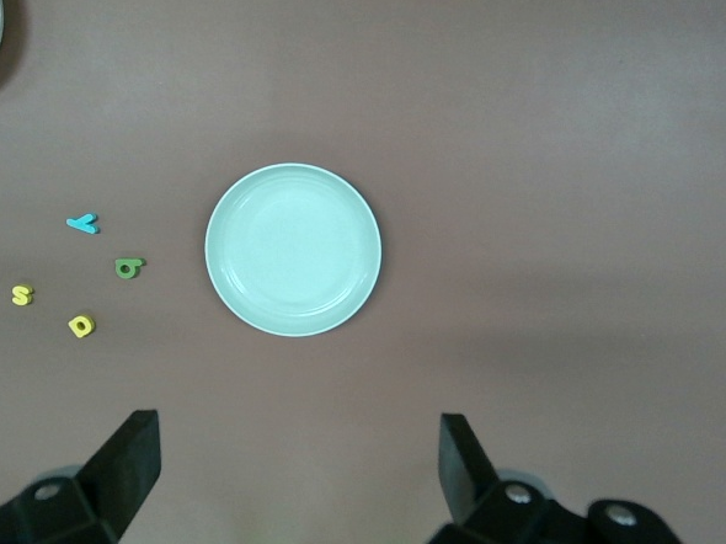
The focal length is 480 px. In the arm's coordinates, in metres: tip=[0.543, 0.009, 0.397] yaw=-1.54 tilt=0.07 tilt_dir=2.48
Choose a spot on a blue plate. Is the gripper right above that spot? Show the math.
Blue plate: pixel (292, 233)
Going straight down, the gripper lands at: (337, 246)
Error right in the picture ≈ -0.052 m
Error up in the picture ≈ 0.016 m
Picture right, in the arm's axes = (cos(yaw), sin(yaw)) = (cos(-1.54), sin(-1.54)) = (0.031, -1.000)
Picture up, in the arm's axes = (-sin(yaw), cos(yaw)) = (1.000, 0.031)
Move = error right × picture right + error up × picture up = -0.052 × (0.031, -1.000) + 0.016 × (1.000, 0.031) = (0.014, 0.052) m
New position = tip + move = (0.543, 0.009) + (0.014, 0.052) = (0.557, 0.061) m
Distance to move = √(0.014² + 0.052²) = 0.054 m
Lined up (within 0.02 m)? 0.054 ≥ 0.02, so no
